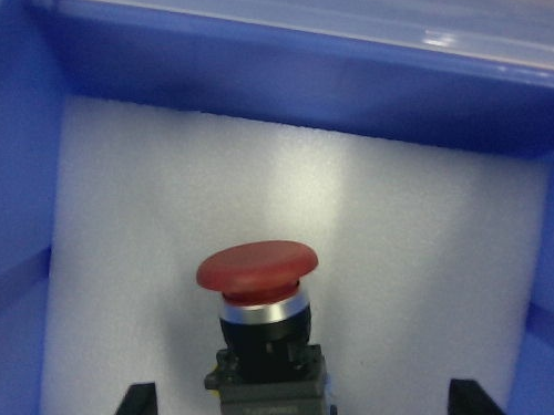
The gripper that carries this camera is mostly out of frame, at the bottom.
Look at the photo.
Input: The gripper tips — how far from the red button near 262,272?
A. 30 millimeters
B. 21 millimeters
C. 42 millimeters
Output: C
